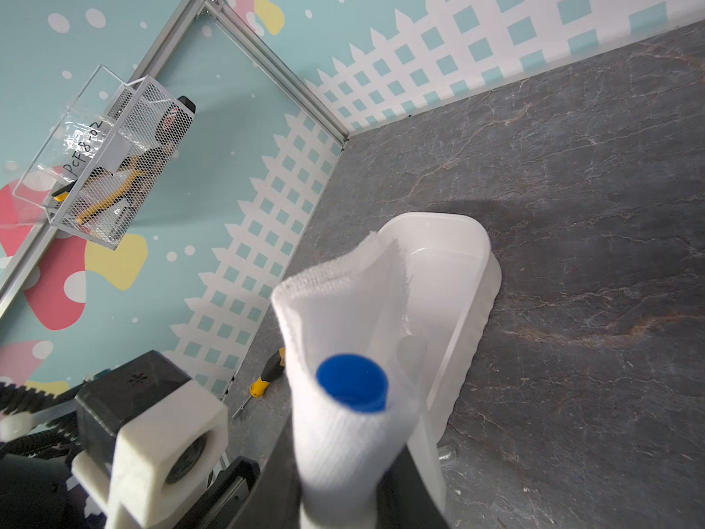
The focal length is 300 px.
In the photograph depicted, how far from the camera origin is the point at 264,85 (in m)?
0.690

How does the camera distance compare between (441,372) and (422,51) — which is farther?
(422,51)

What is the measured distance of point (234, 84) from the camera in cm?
64.8

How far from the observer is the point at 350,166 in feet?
2.286

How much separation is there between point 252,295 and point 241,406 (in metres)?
0.252

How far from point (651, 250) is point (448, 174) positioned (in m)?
0.253

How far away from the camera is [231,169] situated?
2.199ft

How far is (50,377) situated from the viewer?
0.522 m

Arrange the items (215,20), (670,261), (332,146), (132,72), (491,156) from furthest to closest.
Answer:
(332,146), (215,20), (132,72), (491,156), (670,261)

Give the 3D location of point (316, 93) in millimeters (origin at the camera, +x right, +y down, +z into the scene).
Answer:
(-94, -404, 736)

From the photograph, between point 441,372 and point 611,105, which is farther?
point 611,105

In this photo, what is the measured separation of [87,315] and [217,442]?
2.005ft

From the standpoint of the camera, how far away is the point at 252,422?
1.775ft

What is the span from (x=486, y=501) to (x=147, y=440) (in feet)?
0.925

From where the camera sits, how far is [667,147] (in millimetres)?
286

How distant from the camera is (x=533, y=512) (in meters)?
0.246

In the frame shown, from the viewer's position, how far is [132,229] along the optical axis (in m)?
0.570

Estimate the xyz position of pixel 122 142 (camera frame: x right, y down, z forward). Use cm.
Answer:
(-35.2, -17.4, 42.7)

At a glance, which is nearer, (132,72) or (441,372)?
(441,372)

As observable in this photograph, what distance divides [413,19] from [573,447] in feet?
1.829

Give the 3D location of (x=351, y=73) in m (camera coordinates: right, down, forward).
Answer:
(-0.003, -0.383, 0.626)

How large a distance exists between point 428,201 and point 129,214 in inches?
18.92

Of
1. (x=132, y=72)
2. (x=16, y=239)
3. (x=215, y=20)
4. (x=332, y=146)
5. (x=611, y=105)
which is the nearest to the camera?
(x=611, y=105)
